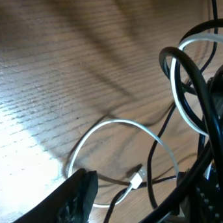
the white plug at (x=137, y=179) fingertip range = 0.181 m
